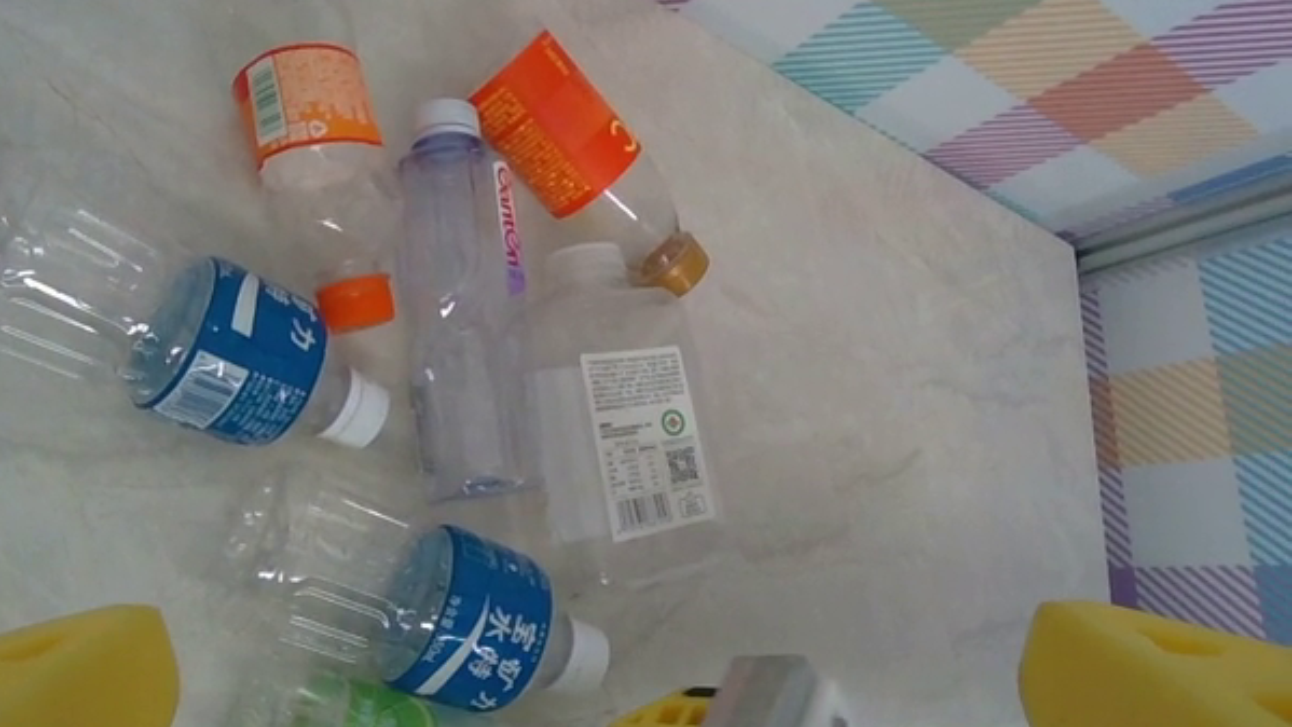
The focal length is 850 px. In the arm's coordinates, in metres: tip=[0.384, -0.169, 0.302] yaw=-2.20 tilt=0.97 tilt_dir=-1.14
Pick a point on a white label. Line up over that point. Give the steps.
White label: at (648, 439)
Spot straight below the gripper: (151, 640)
Offset right in the image ≈ 0.187 m
Offset up in the image ≈ 0.087 m
Image right, in the arm's axes = (cos(yaw), sin(yaw)) = (cos(-2.20), sin(-2.20)) = (-0.589, -0.808)
Image up, in the arm's axes = (-sin(yaw), cos(yaw)) = (0.808, -0.589)
Move = offset right × image right + offset up × image up = 0.187 × (-0.589, -0.808) + 0.087 × (0.808, -0.589) = (-0.040, -0.202) m
New position = tip + move = (0.384, -0.169) + (-0.040, -0.202) = (0.344, -0.371) m
Distance to move = √((-0.040)² + (-0.202)²) = 0.206 m
Lined up before the move (within 0.02 m)? 0.206 ≥ 0.02, so no
